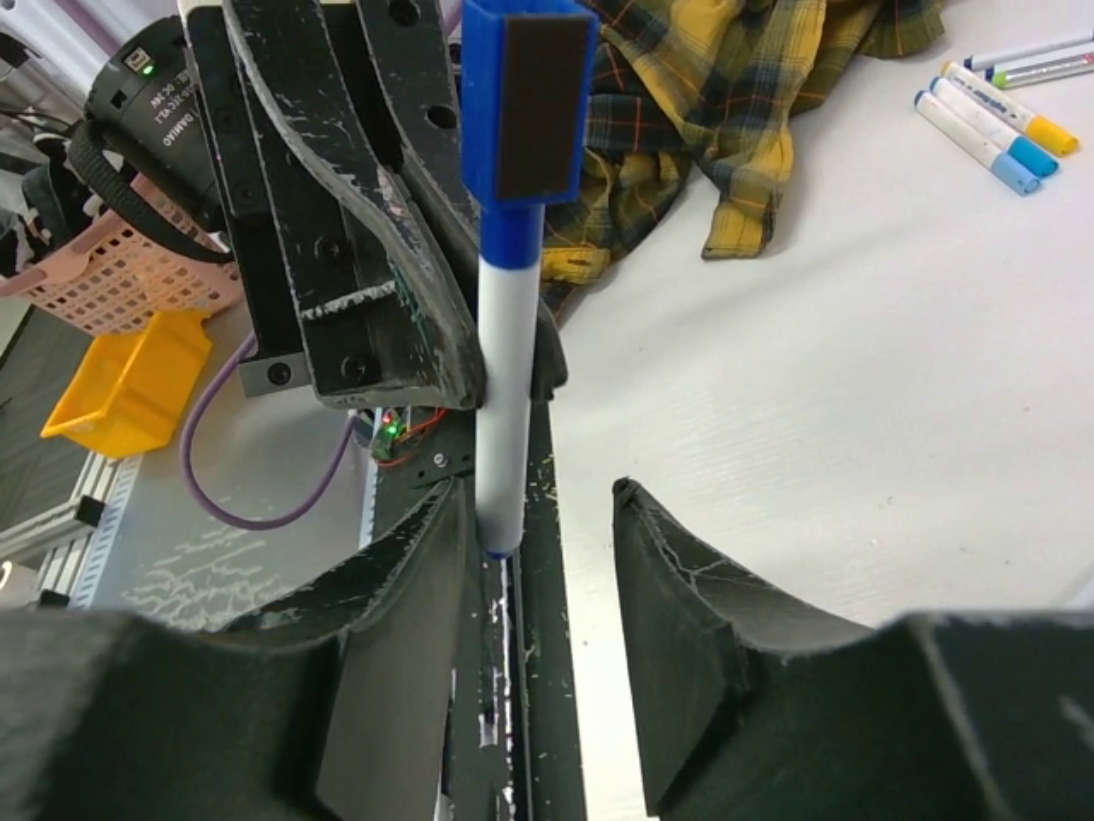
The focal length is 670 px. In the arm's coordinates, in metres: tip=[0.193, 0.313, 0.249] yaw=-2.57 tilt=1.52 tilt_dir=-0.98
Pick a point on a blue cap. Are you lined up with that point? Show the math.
Blue cap: pixel (1023, 149)
Spot straight below the gripper: (538, 488)
Offset right in the picture ≈ 0.220 m
Offset up in the picture ≈ 0.294 m
Picture right, in the arm's axes = (cos(yaw), sin(yaw)) = (cos(-2.57), sin(-2.57)) = (-0.841, -0.541)
Picture up, in the arm's axes = (-sin(yaw), cos(yaw)) = (0.541, -0.841)
Move = offset right × picture right + offset up × picture up = 0.220 × (-0.841, -0.541) + 0.294 × (0.541, -0.841) = (-0.026, -0.366) m
Target = tip + move = (0.193, 0.313) + (-0.026, -0.366) = (0.167, -0.053) m
Distance to move = √((-0.026)² + (-0.366)²) = 0.367 m
Lined up (within 0.02 m)? 0.367 ≥ 0.02, so no
